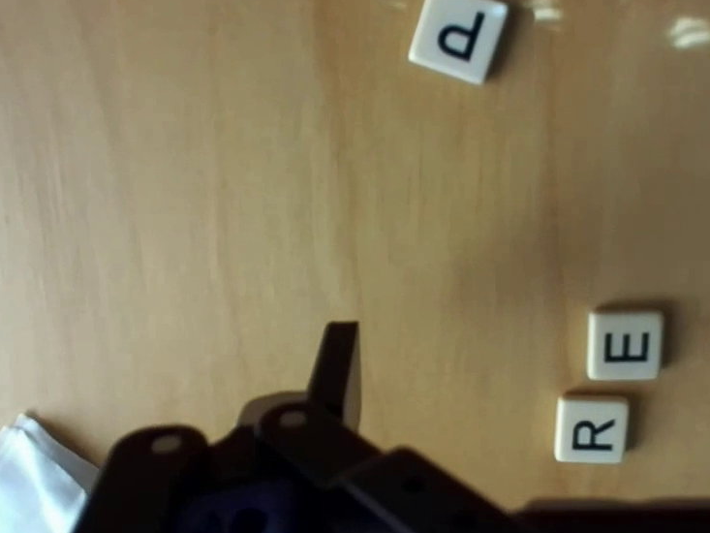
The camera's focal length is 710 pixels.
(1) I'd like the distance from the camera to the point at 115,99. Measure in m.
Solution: approximately 0.181 m
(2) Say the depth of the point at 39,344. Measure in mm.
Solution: approximately 202 mm
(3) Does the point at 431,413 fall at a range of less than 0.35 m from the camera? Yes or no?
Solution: yes
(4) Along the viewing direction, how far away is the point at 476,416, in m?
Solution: approximately 0.192 m
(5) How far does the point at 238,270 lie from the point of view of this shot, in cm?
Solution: approximately 18.9 cm
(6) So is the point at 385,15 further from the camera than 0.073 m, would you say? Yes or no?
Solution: yes
